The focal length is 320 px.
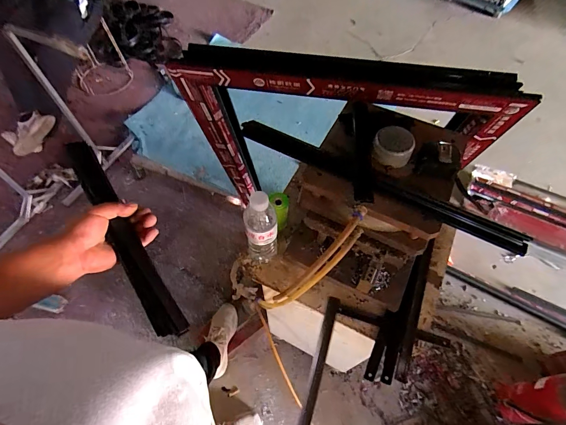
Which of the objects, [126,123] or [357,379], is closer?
[357,379]

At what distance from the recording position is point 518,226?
1664mm

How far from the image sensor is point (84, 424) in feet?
0.75

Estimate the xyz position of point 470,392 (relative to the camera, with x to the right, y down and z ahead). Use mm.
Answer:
(770, 737, 1333)

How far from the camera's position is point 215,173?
2.05 metres

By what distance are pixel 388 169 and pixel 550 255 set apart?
1.62 meters

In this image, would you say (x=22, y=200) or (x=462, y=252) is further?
(x=22, y=200)

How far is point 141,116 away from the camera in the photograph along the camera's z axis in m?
2.21

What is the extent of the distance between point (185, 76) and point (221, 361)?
111.4cm

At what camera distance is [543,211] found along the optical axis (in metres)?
1.67

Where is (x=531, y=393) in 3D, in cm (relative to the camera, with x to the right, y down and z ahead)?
(85.1, 61.9, 111.2)

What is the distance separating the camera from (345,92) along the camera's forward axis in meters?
0.60

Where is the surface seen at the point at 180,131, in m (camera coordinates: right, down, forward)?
(-0.677, -0.538, 2.151)

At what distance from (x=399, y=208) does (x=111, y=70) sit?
2621mm

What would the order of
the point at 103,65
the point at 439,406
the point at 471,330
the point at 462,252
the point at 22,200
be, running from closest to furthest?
the point at 439,406, the point at 471,330, the point at 462,252, the point at 22,200, the point at 103,65

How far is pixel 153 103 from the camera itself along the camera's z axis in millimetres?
2290

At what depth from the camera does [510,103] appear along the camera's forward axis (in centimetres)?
55.8

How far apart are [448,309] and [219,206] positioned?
4.123ft

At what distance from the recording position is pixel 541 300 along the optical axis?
1533 millimetres

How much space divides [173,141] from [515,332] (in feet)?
7.05

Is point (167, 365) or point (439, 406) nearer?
point (167, 365)

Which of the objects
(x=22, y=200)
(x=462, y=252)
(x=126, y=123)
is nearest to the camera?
(x=462, y=252)

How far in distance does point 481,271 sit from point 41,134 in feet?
8.32
